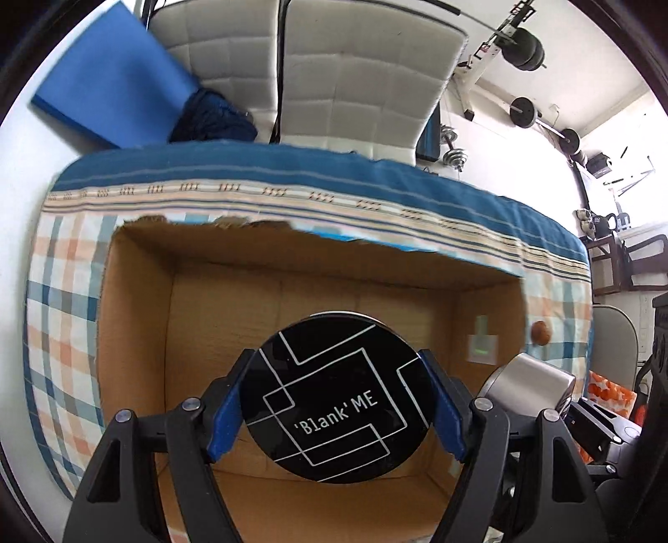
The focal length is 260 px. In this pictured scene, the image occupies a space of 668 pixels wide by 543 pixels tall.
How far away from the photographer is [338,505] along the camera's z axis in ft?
0.615

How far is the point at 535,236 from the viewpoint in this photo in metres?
0.315

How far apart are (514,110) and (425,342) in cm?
222.5

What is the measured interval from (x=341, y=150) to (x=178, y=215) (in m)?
0.520

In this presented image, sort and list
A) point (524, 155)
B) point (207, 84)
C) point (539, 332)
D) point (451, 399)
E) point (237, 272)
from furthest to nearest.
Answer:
point (524, 155) → point (207, 84) → point (539, 332) → point (237, 272) → point (451, 399)

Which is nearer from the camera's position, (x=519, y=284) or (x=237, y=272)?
(x=519, y=284)

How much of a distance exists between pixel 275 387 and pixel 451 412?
6.7 centimetres

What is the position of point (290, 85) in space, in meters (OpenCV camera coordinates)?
(-0.102, -0.456, 0.456)

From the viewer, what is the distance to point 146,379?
0.594ft

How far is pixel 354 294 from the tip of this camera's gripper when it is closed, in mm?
136

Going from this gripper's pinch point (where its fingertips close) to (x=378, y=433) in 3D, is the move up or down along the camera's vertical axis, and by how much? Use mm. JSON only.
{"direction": "down", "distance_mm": 27}

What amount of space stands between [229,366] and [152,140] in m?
0.586

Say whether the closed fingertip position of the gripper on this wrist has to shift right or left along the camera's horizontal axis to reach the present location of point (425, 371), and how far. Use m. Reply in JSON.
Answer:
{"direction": "right", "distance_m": 0.036}

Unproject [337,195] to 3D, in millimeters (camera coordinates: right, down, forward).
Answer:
(3, -97, 271)

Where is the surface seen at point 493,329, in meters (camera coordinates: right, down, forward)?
(0.153, 0.044, 0.212)

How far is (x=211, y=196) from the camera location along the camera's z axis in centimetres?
24.9

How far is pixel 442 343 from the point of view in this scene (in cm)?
27.2

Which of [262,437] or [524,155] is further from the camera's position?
[524,155]

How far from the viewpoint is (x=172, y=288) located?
0.230 m

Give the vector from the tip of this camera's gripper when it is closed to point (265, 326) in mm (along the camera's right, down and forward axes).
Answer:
(-68, 7, 114)

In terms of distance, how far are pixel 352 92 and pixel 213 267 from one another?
532 millimetres

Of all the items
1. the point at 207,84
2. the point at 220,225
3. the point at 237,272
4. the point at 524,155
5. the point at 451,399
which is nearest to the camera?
the point at 451,399

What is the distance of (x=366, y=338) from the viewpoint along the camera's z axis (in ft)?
0.309

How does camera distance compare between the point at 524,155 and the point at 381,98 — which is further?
the point at 524,155

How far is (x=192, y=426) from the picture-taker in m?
0.062

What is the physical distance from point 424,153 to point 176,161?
1.118 metres

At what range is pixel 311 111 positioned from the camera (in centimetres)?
54.4
